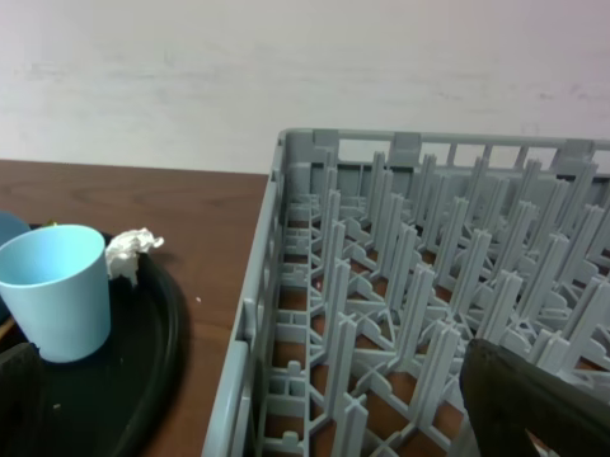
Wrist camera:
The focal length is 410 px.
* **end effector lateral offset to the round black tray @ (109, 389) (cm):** left by 10.2
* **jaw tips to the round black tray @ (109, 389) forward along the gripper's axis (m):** 0.145
